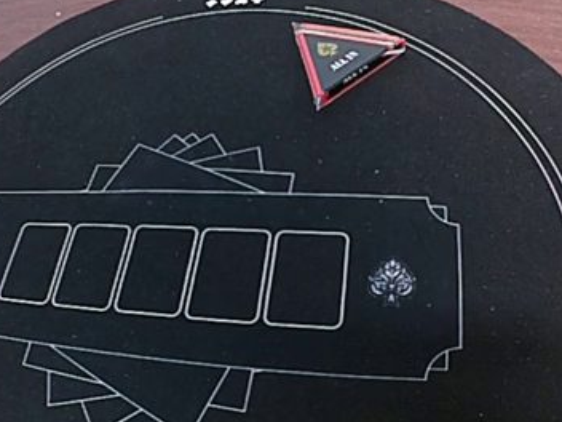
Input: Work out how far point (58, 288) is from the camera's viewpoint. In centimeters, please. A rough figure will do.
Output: 25 centimeters.
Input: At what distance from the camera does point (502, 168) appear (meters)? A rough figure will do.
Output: 0.25 meters.
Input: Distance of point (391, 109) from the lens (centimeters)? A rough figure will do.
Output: 28 centimeters.
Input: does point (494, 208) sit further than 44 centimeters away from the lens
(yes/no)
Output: No.
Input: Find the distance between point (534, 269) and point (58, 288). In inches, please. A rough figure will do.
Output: 9 inches.
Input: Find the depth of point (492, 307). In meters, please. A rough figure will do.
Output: 0.21 meters.
